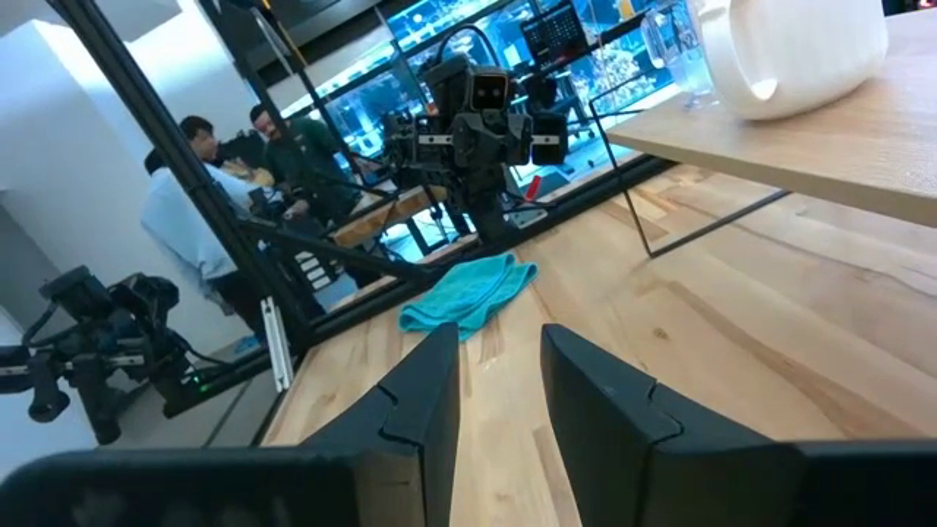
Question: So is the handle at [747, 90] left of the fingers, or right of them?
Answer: right

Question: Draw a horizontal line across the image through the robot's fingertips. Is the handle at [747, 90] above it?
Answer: yes

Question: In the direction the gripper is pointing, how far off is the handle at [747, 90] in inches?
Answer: around 6.7 inches

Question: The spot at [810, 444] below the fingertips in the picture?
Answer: yes

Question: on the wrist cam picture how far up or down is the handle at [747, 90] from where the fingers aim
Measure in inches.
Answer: up 2.1 inches

